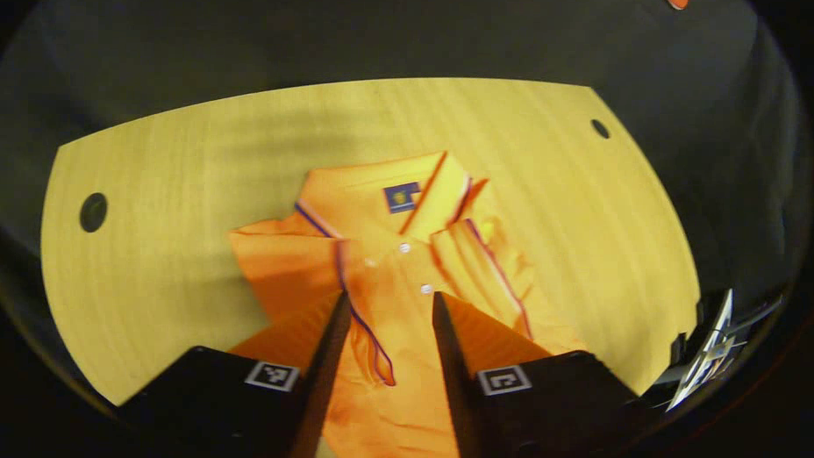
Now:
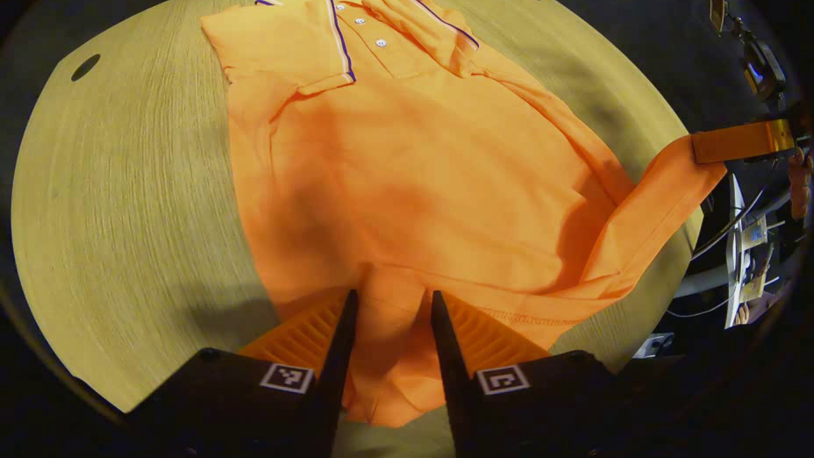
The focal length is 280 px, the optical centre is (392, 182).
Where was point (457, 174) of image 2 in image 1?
hidden
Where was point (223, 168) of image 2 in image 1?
hidden
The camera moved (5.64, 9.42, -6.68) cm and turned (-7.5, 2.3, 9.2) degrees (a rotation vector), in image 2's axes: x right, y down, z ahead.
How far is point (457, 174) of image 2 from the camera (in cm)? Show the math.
Same point in image 1: hidden, so can't triangulate
Estimated depth ≈ 18.4 cm
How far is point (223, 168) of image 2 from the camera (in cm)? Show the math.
Same point in image 1: hidden, so can't triangulate
Estimated depth ≈ 15.6 cm
